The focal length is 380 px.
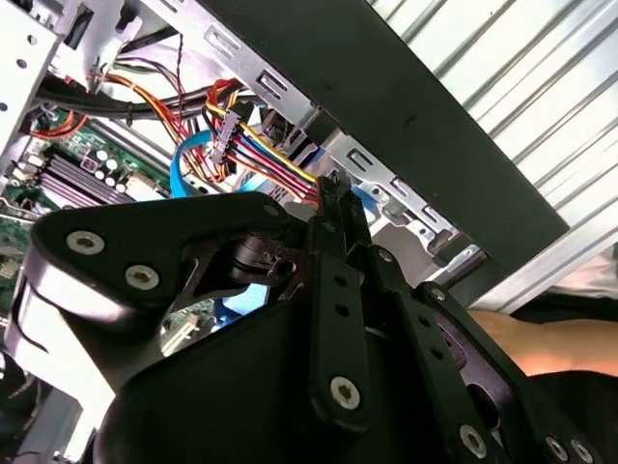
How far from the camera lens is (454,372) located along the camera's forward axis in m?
0.081

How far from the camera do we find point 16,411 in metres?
0.335

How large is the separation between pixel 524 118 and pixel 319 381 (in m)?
0.361

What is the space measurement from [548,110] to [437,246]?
236mm

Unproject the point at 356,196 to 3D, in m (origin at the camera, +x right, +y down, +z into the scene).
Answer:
(0.021, -0.014, 0.162)

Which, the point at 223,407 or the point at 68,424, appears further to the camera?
the point at 68,424

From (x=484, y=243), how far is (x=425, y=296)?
8.5 centimetres

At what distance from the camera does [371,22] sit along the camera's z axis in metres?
0.128

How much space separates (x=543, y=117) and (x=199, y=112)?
0.298m

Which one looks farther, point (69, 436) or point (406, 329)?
point (69, 436)

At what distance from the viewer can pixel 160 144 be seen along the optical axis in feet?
1.047

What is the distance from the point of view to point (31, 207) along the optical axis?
1.073 ft

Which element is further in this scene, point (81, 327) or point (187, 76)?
point (187, 76)

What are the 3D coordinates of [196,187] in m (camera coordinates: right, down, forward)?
(-0.100, -0.039, 0.341)

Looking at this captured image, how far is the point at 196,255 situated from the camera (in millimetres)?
92

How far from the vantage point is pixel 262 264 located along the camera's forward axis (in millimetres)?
112

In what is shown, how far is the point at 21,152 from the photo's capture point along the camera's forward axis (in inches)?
11.98

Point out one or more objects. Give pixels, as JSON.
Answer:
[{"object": "coloured cables", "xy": [252, 145]}]
